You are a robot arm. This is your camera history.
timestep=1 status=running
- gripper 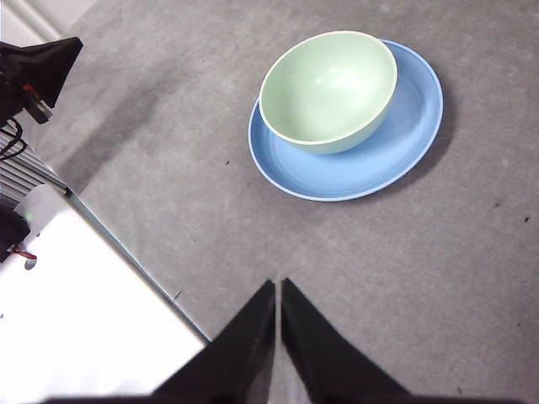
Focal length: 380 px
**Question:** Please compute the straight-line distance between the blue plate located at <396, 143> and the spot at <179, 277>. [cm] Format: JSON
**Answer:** {"result_cm": 26.2}

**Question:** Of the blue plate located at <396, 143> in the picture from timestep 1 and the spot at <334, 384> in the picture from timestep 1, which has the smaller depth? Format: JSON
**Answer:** {"result": "spot at <334, 384> in the picture from timestep 1"}

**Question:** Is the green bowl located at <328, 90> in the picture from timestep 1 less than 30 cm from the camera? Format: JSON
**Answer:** {"result": false}

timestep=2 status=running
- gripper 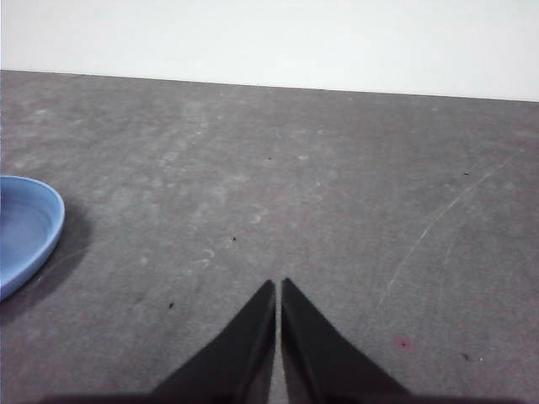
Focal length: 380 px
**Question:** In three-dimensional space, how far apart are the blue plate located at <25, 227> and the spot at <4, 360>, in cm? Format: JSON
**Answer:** {"result_cm": 13.6}

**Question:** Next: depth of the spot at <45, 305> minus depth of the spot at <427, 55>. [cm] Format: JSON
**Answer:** {"result_cm": -37.2}

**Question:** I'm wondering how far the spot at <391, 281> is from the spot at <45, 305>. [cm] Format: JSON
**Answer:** {"result_cm": 25.1}

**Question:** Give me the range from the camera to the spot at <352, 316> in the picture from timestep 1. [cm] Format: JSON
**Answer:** {"result_cm": 32.8}

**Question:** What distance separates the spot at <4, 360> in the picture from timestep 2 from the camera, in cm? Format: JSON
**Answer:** {"result_cm": 23.0}

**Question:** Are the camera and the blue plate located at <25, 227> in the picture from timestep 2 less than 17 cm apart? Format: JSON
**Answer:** {"result": false}

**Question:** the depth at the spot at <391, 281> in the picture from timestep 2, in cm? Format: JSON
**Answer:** {"result_cm": 29.2}

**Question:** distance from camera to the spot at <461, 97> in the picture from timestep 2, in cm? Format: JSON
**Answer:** {"result_cm": 66.8}

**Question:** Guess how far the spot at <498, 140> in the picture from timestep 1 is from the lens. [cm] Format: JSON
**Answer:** {"result_cm": 35.0}

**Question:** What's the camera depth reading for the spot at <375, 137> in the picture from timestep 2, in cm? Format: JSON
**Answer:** {"result_cm": 51.9}

